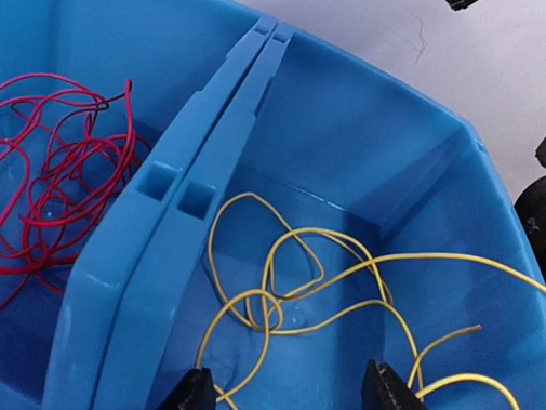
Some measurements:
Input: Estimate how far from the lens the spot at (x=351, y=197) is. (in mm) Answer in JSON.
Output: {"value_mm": 275}
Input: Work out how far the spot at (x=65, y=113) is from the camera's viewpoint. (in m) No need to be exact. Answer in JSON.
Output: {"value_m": 0.23}
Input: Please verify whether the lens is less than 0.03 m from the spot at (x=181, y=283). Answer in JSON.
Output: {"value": false}
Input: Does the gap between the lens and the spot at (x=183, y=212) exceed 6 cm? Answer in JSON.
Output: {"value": true}
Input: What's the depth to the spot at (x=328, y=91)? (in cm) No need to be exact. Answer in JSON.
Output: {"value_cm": 23}
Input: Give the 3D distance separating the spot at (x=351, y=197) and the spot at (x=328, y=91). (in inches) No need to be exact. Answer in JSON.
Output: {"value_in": 3}
